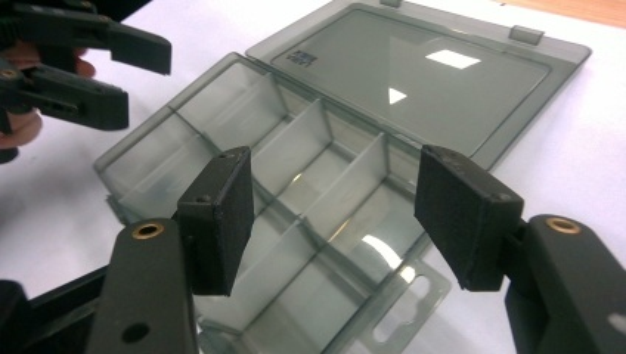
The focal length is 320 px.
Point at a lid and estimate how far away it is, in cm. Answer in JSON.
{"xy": [451, 77], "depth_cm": 23.2}
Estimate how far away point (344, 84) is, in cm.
25.5
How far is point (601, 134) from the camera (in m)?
0.181
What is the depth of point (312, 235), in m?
0.165
